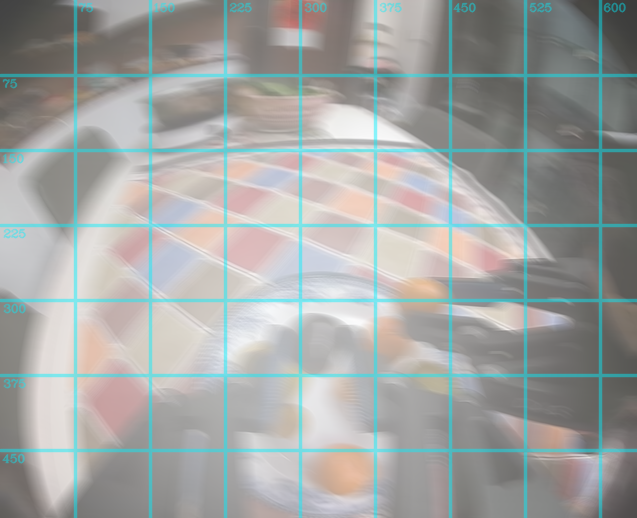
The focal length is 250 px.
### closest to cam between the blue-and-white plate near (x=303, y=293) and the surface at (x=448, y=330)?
The closer one is the surface at (x=448, y=330).

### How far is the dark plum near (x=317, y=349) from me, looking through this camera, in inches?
It's about 4.0 in away.

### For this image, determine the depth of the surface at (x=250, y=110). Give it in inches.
20.0 in, roughly.

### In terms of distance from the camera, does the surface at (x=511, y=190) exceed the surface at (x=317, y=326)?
yes

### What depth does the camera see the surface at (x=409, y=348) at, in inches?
Somewhere near 7.2 in.

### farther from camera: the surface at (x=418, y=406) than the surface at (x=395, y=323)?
no

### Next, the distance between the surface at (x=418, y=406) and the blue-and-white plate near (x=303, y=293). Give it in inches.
Approximately 6.9 in.

